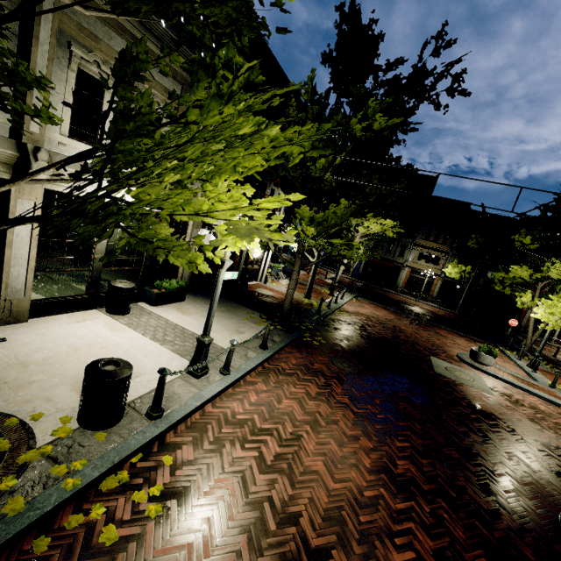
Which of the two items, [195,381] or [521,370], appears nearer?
[195,381]

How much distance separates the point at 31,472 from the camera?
3.32 meters

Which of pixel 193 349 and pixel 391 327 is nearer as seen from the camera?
pixel 193 349

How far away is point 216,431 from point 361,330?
10.1 metres

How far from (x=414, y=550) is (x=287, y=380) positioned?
3.92 metres

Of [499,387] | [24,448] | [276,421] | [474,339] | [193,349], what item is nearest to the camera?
[24,448]

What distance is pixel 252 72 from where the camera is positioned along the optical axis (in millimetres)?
2285

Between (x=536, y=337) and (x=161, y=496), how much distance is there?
2250 cm

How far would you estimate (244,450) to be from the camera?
15.3ft

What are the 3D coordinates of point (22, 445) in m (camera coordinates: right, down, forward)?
(-3.29, 2.10, 3.57)

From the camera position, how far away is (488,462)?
20.5 ft

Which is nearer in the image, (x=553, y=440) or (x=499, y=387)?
(x=553, y=440)

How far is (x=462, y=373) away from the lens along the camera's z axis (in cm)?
1155

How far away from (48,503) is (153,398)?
1.68 metres

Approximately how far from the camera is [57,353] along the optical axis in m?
5.52

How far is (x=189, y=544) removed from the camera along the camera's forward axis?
318 cm

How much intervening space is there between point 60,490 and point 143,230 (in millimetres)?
3655

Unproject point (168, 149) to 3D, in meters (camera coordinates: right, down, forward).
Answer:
(-1.15, -1.34, 2.88)

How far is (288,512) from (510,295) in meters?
20.7

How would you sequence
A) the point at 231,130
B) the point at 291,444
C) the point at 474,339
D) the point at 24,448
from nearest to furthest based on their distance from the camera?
the point at 231,130 → the point at 24,448 → the point at 291,444 → the point at 474,339

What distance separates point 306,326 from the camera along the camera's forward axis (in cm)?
1141

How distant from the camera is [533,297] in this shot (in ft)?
60.6

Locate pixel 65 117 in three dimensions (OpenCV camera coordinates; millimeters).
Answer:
(-4462, -3372, 5816)
